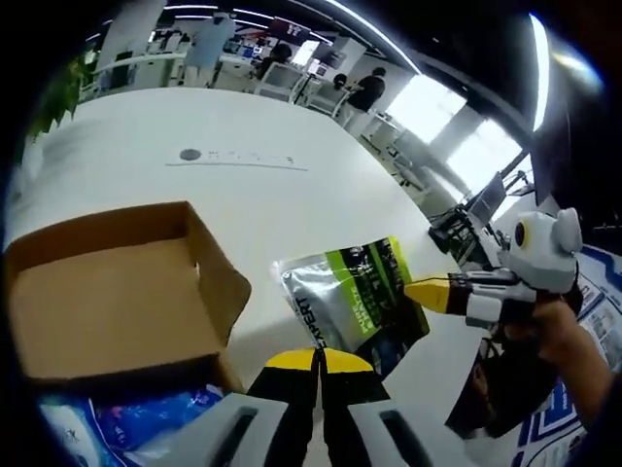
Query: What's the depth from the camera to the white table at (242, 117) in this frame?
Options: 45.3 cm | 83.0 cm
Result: 45.3 cm
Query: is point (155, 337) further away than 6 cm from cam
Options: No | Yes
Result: Yes
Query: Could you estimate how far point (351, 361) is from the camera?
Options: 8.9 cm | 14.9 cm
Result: 8.9 cm
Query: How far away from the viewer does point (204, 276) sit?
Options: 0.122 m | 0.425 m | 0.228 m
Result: 0.122 m
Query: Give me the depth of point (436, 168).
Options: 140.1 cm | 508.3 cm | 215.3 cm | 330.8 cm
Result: 330.8 cm
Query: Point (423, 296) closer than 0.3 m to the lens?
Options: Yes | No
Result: Yes
